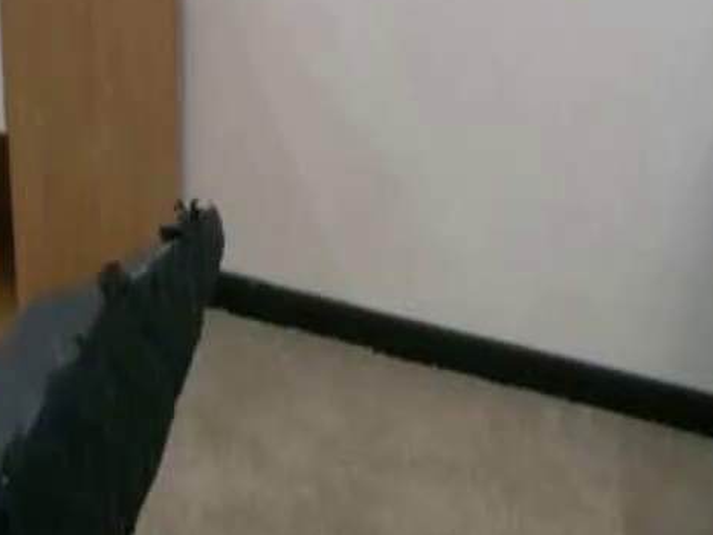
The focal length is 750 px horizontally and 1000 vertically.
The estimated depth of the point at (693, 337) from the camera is 99.1cm.
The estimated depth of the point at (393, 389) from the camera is 106.7cm.
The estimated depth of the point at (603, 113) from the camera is 95.9cm.
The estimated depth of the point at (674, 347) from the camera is 100.3cm.
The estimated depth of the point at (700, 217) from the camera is 95.0cm.
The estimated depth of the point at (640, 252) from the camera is 98.6cm.
